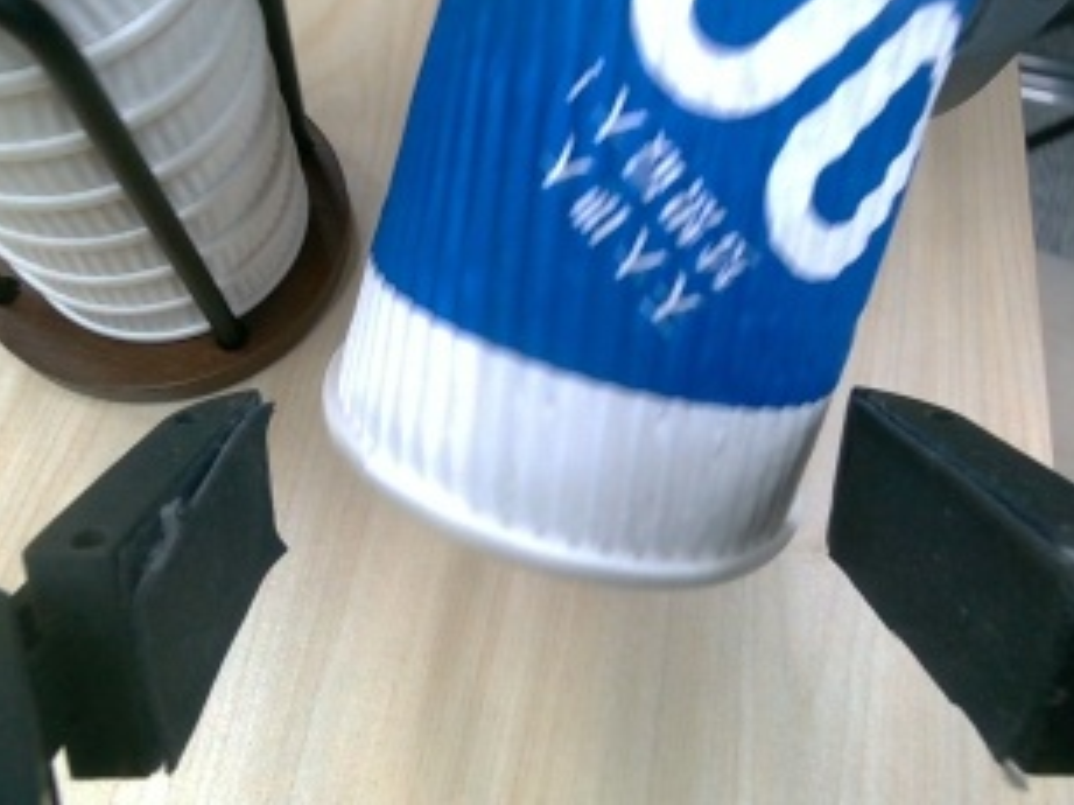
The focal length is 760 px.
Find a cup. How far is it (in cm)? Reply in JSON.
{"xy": [666, 117], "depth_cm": 7.4}
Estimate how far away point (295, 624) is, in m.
0.188
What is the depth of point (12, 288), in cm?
20.1
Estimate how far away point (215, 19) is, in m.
0.137
